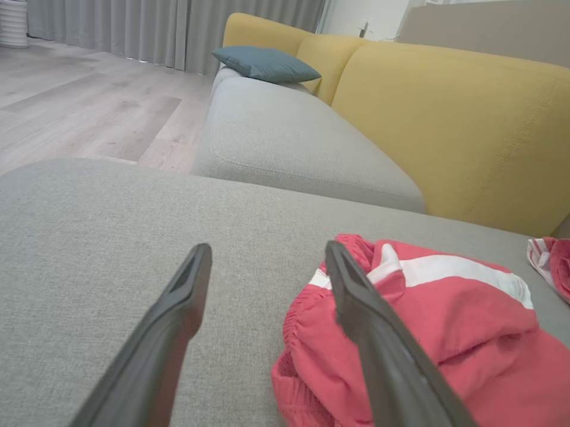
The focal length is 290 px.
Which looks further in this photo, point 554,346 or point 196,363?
point 554,346

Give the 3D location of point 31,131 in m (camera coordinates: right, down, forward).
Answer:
(-1.086, -0.355, 1.157)

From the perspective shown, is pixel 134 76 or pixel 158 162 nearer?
pixel 158 162

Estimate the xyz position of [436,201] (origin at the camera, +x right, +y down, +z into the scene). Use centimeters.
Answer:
(38.3, -3.0, 75.6)

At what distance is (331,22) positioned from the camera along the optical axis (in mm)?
2866

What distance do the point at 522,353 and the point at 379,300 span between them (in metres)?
0.252

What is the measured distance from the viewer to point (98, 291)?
0.678 feet

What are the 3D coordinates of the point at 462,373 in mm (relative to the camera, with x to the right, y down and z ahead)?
(116, 105, 188)

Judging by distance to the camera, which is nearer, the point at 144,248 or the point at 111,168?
the point at 144,248

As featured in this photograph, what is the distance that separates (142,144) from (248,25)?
1786mm

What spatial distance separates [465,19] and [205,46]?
112.12 inches

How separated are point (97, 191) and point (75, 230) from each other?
0.080m

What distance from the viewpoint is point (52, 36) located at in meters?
2.920

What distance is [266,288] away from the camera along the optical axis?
0.250 meters

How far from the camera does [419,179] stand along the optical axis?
2.719 ft

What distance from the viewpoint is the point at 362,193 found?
662 millimetres

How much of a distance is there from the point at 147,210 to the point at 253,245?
124 mm

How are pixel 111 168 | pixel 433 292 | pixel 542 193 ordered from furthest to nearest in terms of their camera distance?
1. pixel 542 193
2. pixel 111 168
3. pixel 433 292

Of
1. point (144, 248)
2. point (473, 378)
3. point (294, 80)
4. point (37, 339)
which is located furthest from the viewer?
point (294, 80)

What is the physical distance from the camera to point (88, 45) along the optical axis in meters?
3.033

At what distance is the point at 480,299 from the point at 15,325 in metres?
0.345

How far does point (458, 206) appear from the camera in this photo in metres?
0.708

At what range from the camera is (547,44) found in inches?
34.64
